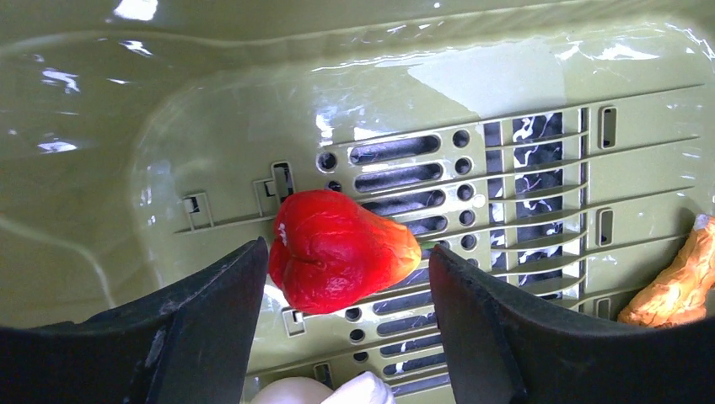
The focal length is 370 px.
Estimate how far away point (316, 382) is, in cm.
22.0
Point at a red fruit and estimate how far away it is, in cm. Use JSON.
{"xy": [346, 252], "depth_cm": 15.3}
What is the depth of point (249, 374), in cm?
22.1
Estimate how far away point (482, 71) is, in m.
0.20
